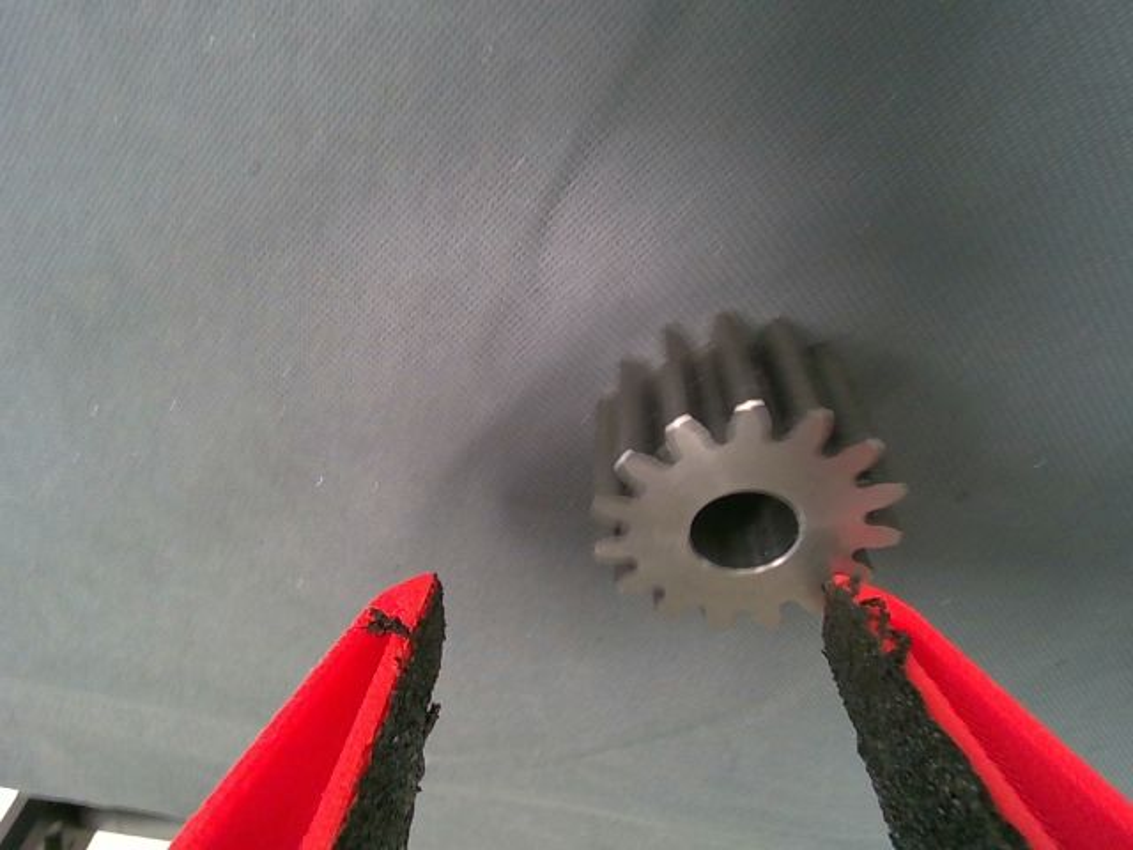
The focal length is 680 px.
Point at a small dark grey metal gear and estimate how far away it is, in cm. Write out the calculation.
Position in the image: (701, 432)
Endpoints: (597, 464), (876, 475)
Apparent size = √((876 − 597)² + (475 − 464)²) = 279 px
Actual size ≈ 3.5 cm
Distance from the camera = focal length × actual size / apparent size = 680 × 3.5 / 279 = 8.5 cm
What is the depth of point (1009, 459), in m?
0.11
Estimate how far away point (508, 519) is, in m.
0.12
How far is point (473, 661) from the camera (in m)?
0.15
